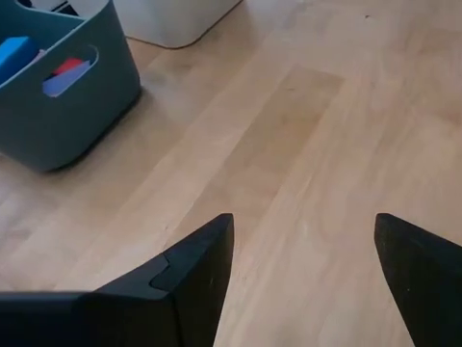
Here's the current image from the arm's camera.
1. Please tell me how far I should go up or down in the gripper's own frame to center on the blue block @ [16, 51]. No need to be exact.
up by 7 cm
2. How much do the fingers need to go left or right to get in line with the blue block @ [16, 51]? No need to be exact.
left by 23 cm
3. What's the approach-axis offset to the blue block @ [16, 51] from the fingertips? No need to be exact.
19 cm
